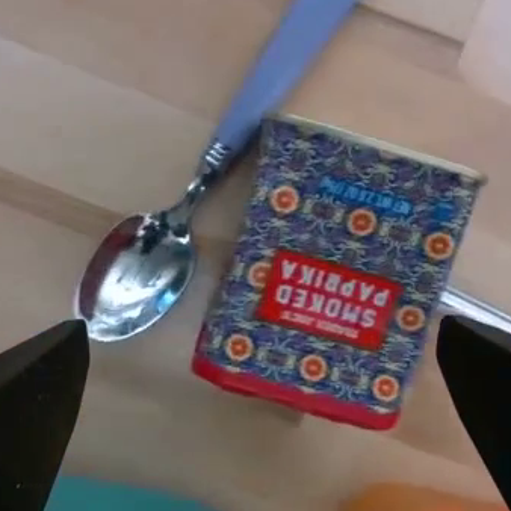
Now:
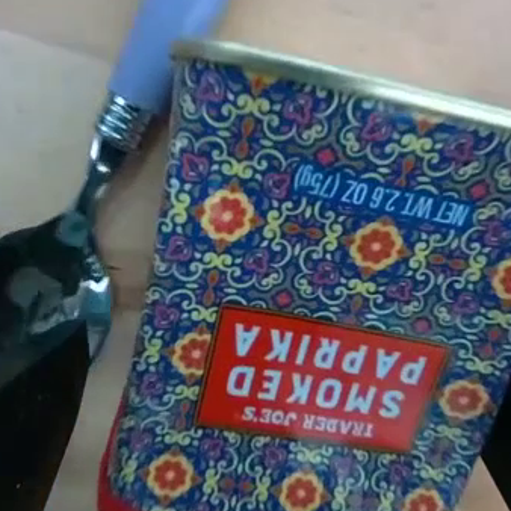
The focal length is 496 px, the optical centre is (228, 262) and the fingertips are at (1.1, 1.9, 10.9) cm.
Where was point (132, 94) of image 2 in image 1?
[227, 140]
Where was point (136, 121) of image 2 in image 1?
[227, 155]
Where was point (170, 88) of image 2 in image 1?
[256, 135]
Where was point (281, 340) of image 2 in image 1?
[308, 271]
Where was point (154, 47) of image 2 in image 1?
[245, 114]
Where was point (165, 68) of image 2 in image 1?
[250, 126]
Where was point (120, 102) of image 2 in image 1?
[218, 144]
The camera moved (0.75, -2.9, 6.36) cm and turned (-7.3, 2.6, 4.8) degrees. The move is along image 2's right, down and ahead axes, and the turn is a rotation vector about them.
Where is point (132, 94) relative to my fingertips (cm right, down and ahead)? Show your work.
Match in image 1: (227, 140)
Lens distortion: small
Corrected for the turn = (227, 140) rotated by (7.3, -2.6, -4.8) degrees = (191, 72)
Shift in x = 191 − 132 = 59 px
Pixels from centre = 191 − 228 = -37 px
Depth = (focal length × move right − pixels from centre × move ahead) ÷ shift = (496 × 0.75 − (-37) × 6.36) ÷ 59 = (372 − (-235.32)) ÷ 59 = 607.32 ÷ 59 = 10.3 cm
Right of the camera = (x − centre x) × depth ÷ focal length = (132 − 228) × 10.3 ÷ 496 = -2.0 cm
Down from the camera = (y − centre y) × depth ÷ focal length = (94 − 262) × 10.3 ÷ 496 = -3.5 cm
Offset = (right, down, depth) − fingertips = (-2.0, -3.5, 10.3) − (1.1, 1.9, 10.9) = (-3.1, -5.4, -0.6) cm
Between the fingers? no
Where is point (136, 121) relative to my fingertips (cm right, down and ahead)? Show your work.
Match in image 1: (227, 155)
Lens distortion: small
Corrected for the turn = (227, 155) rotated by (7.3, -2.6, -4.8) degrees = (192, 88)
Shift in x = 192 − 136 = 56 px
Pixels from centre = 192 − 228 = -36 px
Depth = (focal length × move right − pixels from centre × move ahead) ÷ shift = (496 × 0.75 − (-36) × 6.36) ÷ 56 = (372 − (-228.96)) ÷ 56 = 600.96 ÷ 56 = 10.7 cm
Right of the camera = (x − centre x) × depth ÷ focal length = (136 − 228) × 10.7 ÷ 496 = -2.0 cm
Down from the camera = (y − centre y) × depth ÷ focal length = (121 − 262) × 10.7 ÷ 496 = -3.0 cm
Offset = (right, down, depth) − fingertips = (-2.0, -3.0, 10.7) − (1.1, 1.9, 10.9) = (-3.1, -4.9, -0.2) cm
Between the fingers? no
